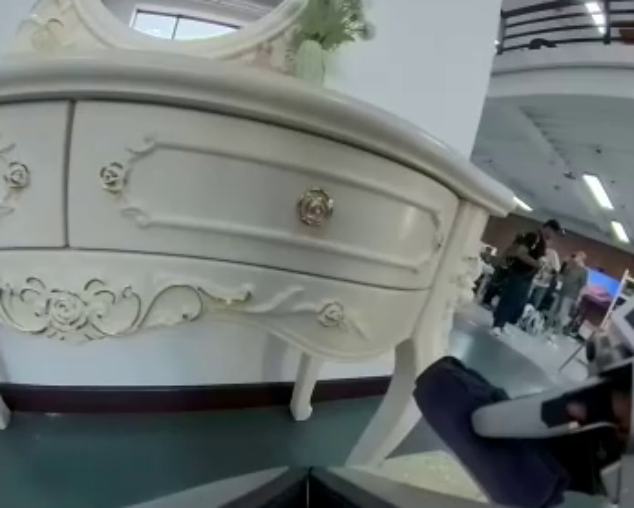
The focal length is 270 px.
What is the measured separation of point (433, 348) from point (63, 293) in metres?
0.456

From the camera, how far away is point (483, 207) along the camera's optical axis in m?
0.342

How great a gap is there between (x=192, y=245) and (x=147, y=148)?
87 mm

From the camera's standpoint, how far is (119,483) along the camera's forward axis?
1.384 feet

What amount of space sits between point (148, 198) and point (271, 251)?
0.370 feet

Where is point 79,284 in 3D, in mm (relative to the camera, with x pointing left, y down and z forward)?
(202, 14, 190)

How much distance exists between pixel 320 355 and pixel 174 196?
0.703 ft

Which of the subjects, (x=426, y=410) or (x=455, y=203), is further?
(x=455, y=203)

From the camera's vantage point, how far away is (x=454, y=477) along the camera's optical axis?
24.5 cm

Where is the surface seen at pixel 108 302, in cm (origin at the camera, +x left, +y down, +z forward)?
(18.2, 3.3, 20.3)

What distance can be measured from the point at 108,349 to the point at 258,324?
24.49 inches

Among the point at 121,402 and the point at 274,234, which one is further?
the point at 121,402

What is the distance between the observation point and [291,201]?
24.2cm

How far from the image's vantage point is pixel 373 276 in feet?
0.929

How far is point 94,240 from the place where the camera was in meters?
0.196

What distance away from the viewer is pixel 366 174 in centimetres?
25.3

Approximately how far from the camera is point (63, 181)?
17.7cm

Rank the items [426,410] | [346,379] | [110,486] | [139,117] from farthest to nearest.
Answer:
[346,379]
[110,486]
[426,410]
[139,117]

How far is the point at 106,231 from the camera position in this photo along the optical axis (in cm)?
19.9

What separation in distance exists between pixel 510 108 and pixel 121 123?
4.162 metres

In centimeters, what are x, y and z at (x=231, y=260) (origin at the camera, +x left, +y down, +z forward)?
(7.7, 0.4, 24.3)

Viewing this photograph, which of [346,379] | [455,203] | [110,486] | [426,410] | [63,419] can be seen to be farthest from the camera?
[346,379]

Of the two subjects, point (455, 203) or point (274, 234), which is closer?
point (274, 234)
